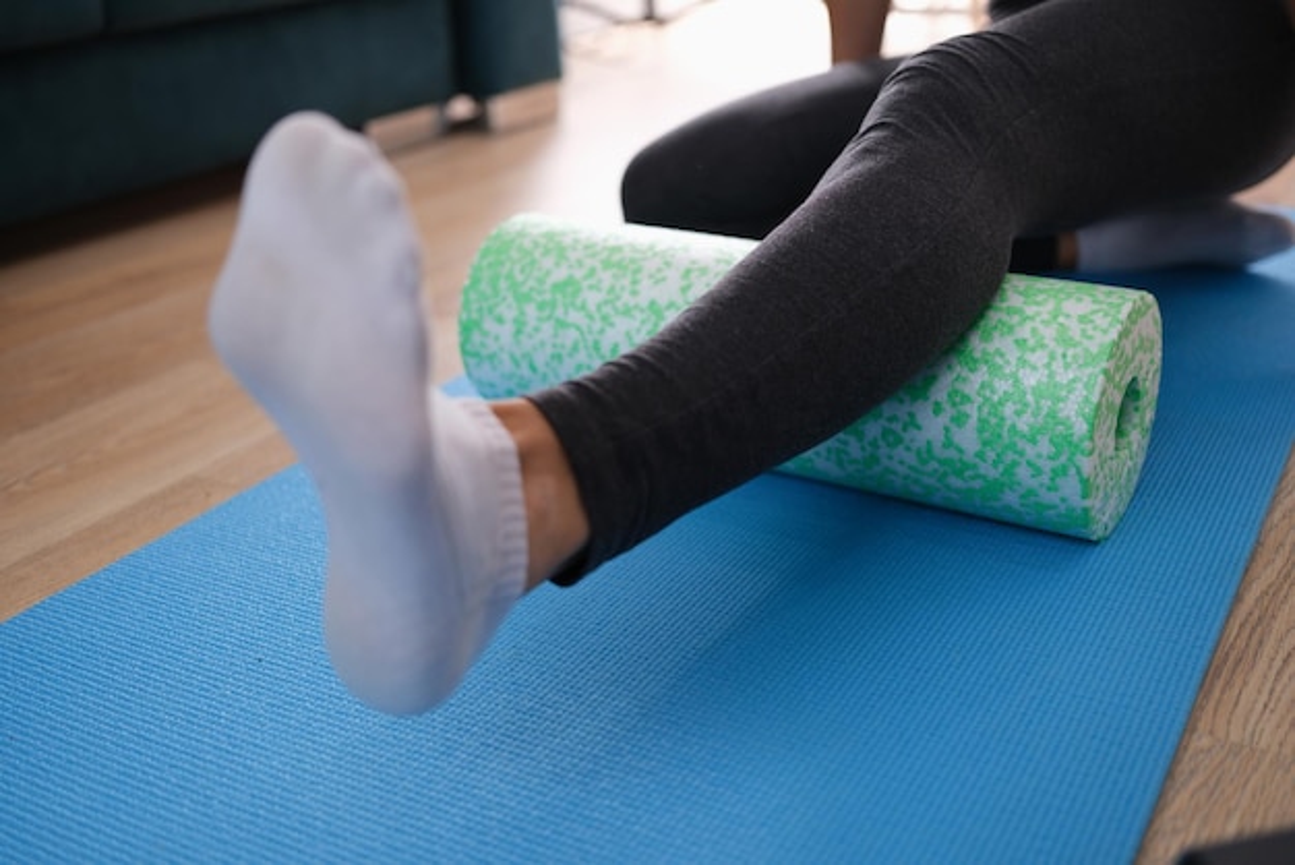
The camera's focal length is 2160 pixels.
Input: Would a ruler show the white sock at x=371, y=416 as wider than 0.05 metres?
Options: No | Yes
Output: Yes
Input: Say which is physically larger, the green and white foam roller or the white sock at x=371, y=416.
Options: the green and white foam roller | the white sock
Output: the green and white foam roller
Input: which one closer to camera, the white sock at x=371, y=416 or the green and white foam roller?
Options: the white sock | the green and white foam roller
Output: the white sock
